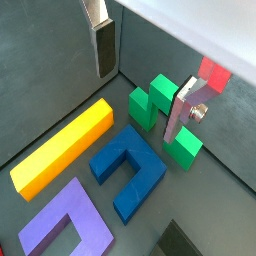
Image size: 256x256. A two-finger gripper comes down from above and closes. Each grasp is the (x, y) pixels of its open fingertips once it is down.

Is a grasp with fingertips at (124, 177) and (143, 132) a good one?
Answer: No

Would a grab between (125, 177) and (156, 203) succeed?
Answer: Yes

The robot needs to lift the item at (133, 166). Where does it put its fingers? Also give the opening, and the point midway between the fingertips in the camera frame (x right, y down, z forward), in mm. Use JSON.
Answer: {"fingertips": [[114, 134], [115, 185]], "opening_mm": 87, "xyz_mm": [-20, 42, 309]}

